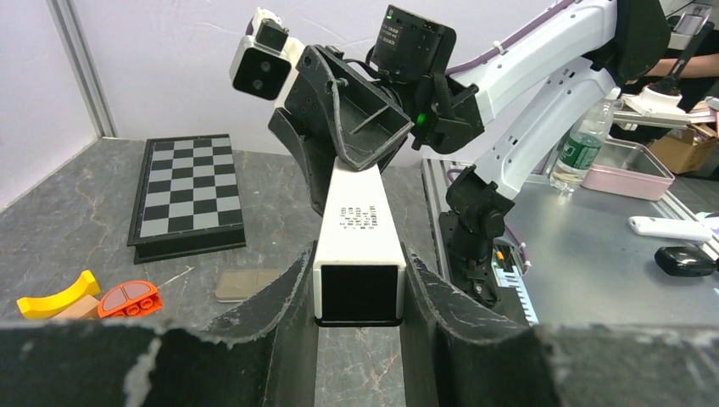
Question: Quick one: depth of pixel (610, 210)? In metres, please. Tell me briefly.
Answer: Measured from the camera, pixel (610, 210) is 0.766m away.

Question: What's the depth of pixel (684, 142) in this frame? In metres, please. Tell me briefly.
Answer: Pixel (684, 142) lies at roughly 2.498m from the camera.

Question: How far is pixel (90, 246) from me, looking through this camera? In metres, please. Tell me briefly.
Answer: In camera coordinates, pixel (90, 246) has a depth of 0.542m.

